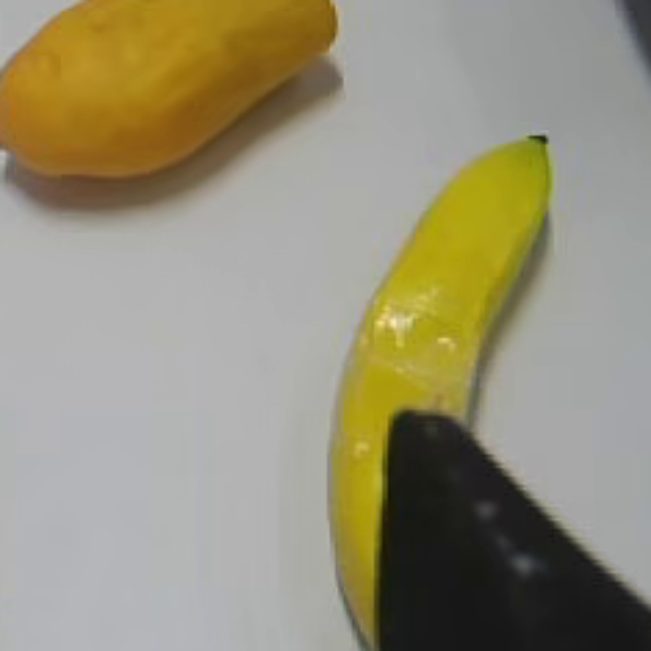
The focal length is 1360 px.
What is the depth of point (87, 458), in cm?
37.0
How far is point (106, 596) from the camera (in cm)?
34.2
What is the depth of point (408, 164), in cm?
43.8
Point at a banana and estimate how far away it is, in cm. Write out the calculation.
Pixel: (433, 333)
Opposite edges: (349, 355), (475, 406)
Size in the image = √((475 − 349)² + (406 − 355)²) = 136 px
Real size ≈ 3.5 cm
Depth = focal length × real size ÷ size in the image = 1360 × 3.5 ÷ 136 = 35.0 cm
